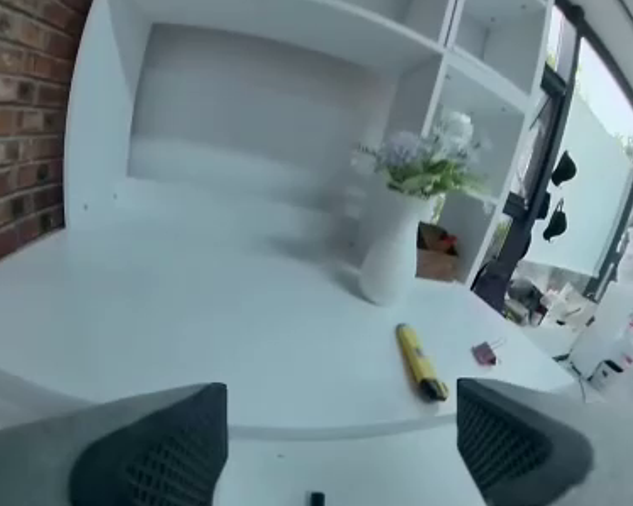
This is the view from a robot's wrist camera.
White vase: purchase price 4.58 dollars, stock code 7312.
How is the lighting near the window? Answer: Very bright, overexposed
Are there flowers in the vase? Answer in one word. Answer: Yes
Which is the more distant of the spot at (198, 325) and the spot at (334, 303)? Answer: The spot at (334, 303)
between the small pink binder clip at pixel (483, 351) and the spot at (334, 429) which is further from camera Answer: The small pink binder clip at pixel (483, 351)
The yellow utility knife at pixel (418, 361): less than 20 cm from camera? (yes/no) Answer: No
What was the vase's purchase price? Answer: 4.58 dollars
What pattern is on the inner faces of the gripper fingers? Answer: A crisscross grid texture
